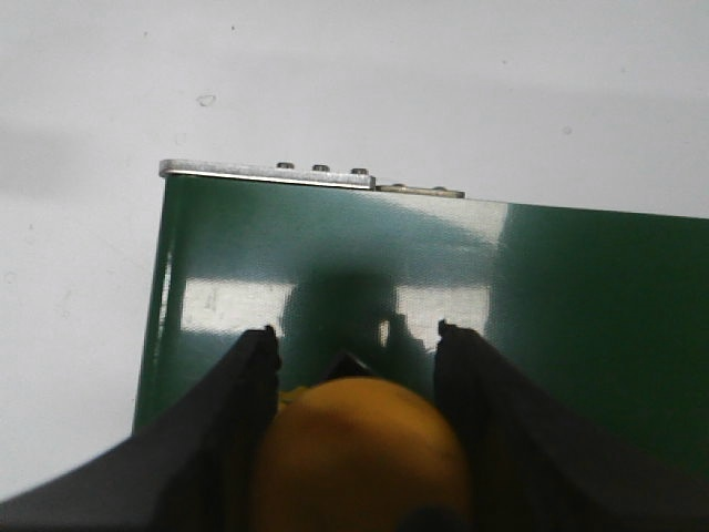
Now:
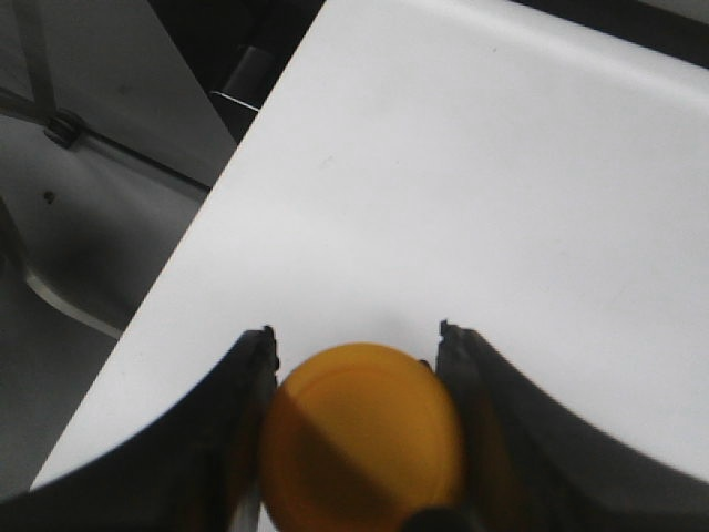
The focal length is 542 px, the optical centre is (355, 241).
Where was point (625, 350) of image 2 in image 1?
[43, 66]
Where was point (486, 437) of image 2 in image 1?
on the gripper
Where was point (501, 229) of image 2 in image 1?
out of view
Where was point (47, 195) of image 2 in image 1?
out of view
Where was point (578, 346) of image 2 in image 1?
[16, 73]
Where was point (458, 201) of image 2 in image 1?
out of view
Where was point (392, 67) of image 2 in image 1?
out of view
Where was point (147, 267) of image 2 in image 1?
out of view
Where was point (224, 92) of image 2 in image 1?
out of view
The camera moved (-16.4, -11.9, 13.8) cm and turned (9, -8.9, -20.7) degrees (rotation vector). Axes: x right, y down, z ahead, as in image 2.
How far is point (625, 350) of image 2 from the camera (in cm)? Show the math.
Same point in image 1: (43, 66)
Lens distortion: small
With the camera's turn undone = (43, 66) rotated by (-9, 8.9, 20.7) degrees = (214, 89)
Shift in x = 214 − 625 = -411 px
Pixels from centre = 214 − 355 = -141 px
Depth = (focal length × move right − pixels from centre × move ahead) ÷ shift = (542 × (-16.4) − (-141) × 13.8) ÷ (-411) = (-8888.8 − (-1945.8)) ÷ (-411) = -6943 ÷ (-411) = 16.9 cm
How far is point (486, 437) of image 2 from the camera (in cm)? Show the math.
Same point in image 1: it moves with the camera, so can't triangulate
Estimated depth ≈ 9.2 cm
